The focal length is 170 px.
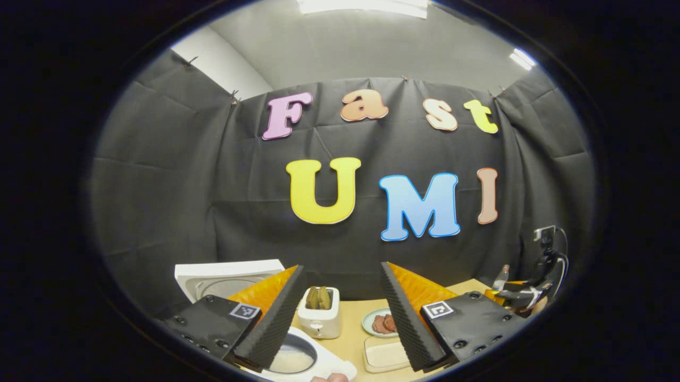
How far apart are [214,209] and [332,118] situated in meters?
0.917

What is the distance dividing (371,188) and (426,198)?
0.252 m

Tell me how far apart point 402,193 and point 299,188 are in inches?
18.70

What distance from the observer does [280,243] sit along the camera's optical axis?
2.511ft

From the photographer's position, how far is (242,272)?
264 mm

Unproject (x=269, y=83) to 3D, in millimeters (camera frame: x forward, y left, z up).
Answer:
(2035, 1155, 2032)

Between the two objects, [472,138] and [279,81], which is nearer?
[472,138]

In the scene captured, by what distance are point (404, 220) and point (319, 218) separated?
0.381 metres

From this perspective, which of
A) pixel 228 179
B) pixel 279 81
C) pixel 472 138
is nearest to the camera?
pixel 472 138

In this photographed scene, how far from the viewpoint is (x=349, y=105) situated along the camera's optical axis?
828 mm

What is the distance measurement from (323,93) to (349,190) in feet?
2.355

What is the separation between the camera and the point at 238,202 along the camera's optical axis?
2.662 feet

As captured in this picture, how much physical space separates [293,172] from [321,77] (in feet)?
7.263

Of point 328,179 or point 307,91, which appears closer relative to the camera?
point 328,179

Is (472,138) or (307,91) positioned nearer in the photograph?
(472,138)

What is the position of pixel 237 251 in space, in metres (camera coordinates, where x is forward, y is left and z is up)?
(0.774, 0.579, -0.369)

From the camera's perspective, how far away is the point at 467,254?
0.604 metres

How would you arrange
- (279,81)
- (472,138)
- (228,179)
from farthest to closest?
(279,81) > (228,179) > (472,138)

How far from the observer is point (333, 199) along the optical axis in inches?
30.61

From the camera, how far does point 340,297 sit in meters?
0.709

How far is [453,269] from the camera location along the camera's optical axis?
2.037 ft

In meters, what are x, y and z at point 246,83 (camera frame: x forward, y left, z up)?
(1.500, 1.229, 1.634)

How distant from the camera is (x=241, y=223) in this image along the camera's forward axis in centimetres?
79.4
